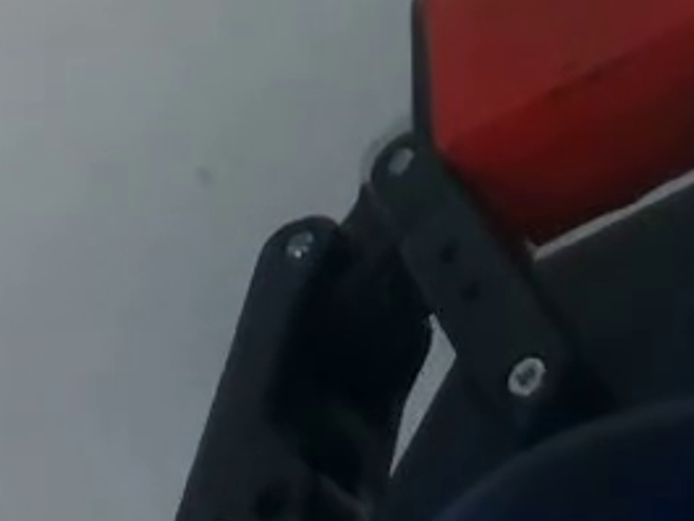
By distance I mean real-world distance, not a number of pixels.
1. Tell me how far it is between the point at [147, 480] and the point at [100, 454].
0.020 metres.
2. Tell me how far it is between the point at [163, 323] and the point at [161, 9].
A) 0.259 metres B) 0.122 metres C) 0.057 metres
B
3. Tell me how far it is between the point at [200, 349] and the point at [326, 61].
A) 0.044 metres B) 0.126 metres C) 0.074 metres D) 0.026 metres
B
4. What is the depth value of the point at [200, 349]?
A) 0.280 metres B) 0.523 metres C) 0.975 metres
B
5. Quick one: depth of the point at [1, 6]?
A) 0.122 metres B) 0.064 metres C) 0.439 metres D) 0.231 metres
C
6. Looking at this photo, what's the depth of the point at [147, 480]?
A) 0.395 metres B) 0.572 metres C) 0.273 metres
B
